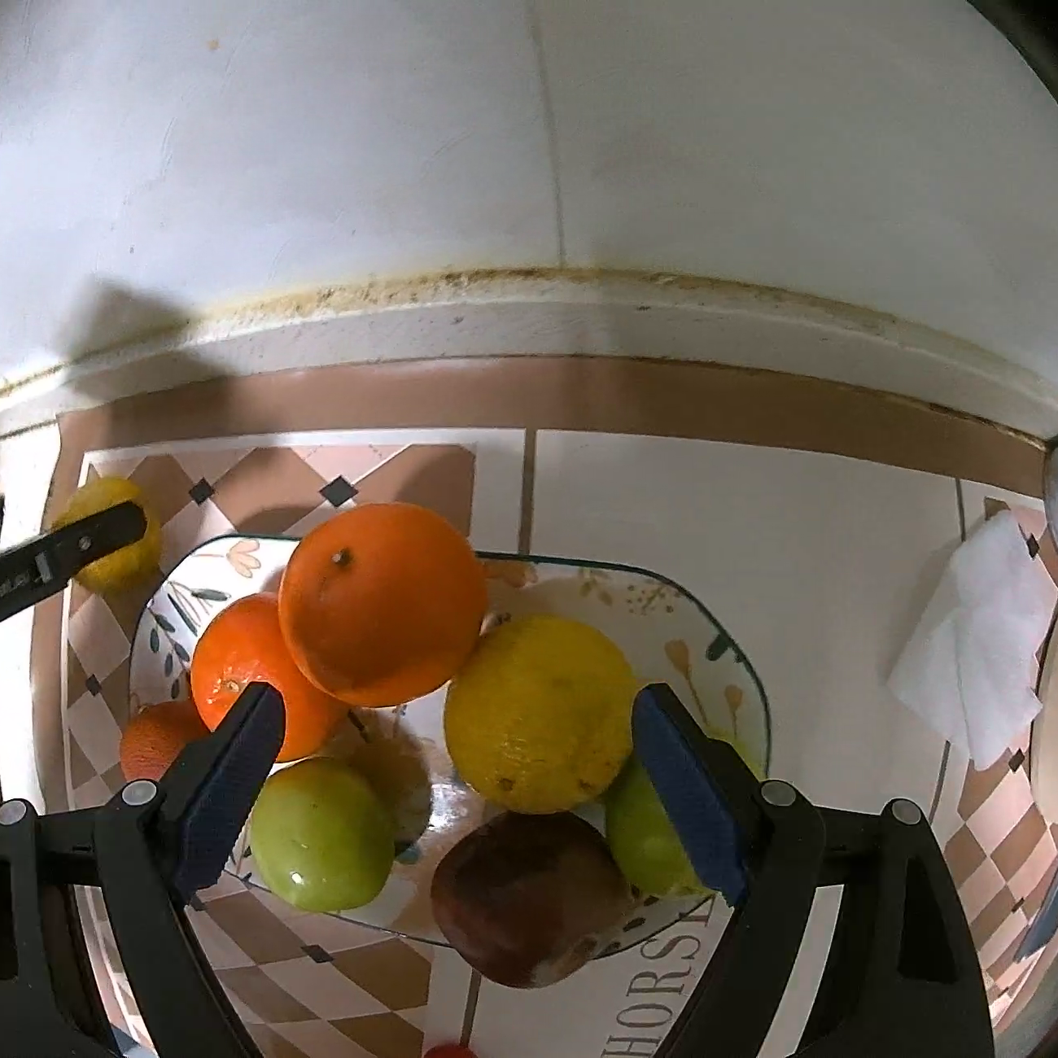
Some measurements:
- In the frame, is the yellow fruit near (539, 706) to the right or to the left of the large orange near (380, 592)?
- right
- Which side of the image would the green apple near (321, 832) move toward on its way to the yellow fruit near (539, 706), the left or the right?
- right
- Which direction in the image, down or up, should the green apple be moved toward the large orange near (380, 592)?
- up
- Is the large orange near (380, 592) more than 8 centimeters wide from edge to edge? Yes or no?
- no
